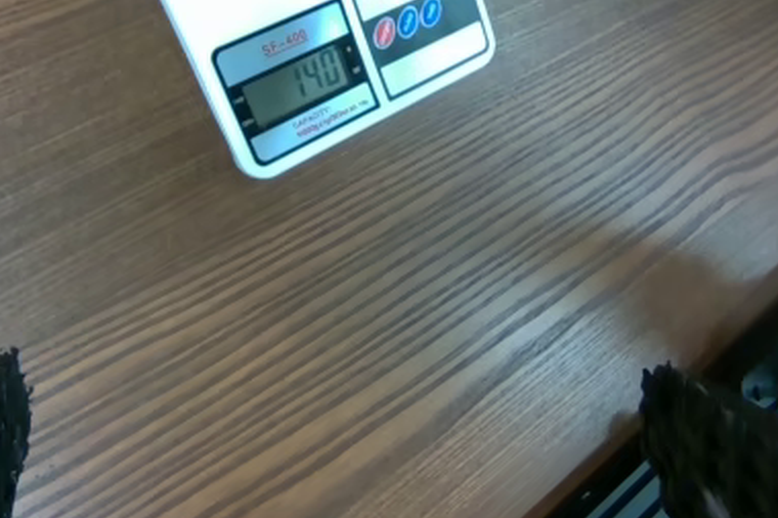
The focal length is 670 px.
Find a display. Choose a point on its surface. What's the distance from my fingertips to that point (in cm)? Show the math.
Where the fingertips would meet: pixel (345, 396), depth ~ 9.5 cm
Display: pixel (306, 78), depth ~ 29.9 cm
Ahead = object depth - fingertip depth = 29.9 - 9.5 = 20.4 cm
Right of the fingertips ~ -2.0 cm
Down from the fingertips ~ -7.1 cm
Straight-line distance = sqrt(ahead**2 + right**2 + down**2) = sqrt(20.4**2 + (-2.0)**2 + (-7.1)**2) = 21.7 cm
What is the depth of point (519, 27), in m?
0.373
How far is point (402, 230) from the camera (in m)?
0.340
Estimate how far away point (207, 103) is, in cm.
28.5
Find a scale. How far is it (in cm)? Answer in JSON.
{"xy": [324, 39], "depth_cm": 30.2}
